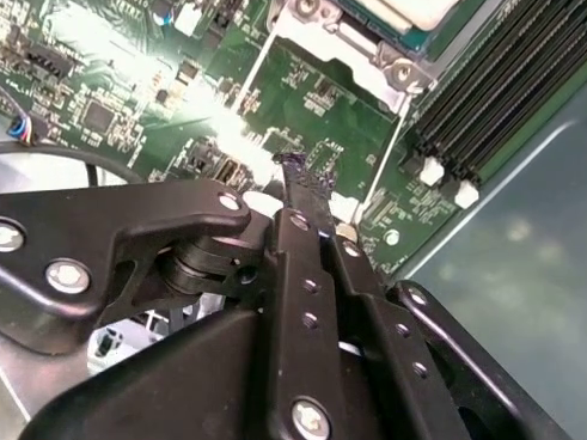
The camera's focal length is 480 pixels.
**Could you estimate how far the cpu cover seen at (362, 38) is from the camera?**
~7.2 inches.

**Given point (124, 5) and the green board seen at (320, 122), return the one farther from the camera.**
The green board seen at (320, 122).

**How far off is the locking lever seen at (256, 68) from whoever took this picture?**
~7.6 inches.

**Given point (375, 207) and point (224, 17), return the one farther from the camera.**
Point (375, 207).

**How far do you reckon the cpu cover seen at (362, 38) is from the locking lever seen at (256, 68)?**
~1.7 inches.

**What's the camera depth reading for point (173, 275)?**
~4.4 inches.

